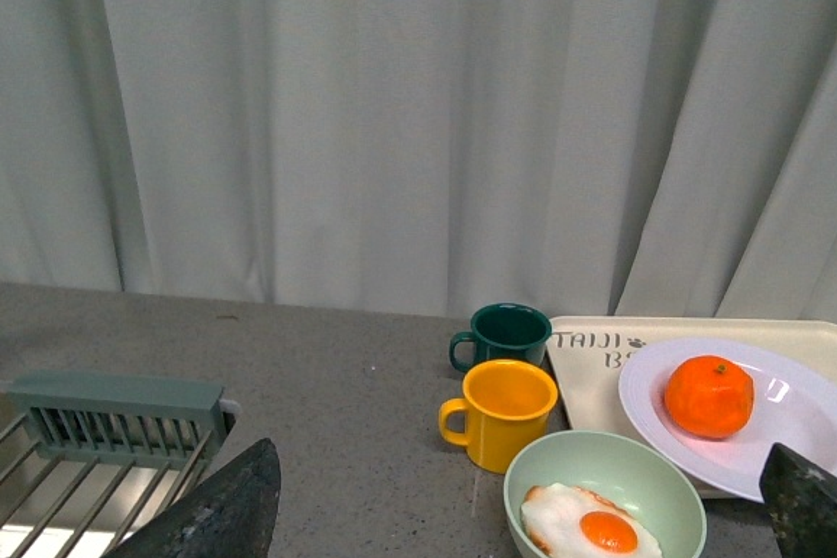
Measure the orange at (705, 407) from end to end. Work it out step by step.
Actual size ~ 7.1 cm
Endpoints: (694, 434), (726, 359)
Size in the image = sqrt((726 - 694)**2 + (434 - 359)**2) = 82 px
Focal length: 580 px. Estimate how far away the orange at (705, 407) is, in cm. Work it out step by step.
Depth = focal length * actual size / size in the image = 580 * 7.1 / 82 = 50.2 cm
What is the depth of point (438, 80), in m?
0.538
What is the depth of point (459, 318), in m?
0.692
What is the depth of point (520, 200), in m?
0.605
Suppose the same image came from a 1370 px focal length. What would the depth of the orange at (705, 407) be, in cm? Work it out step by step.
Depth = focal length * actual size / size in the image = 1370 * 7.1 / 82 = 118.6 cm
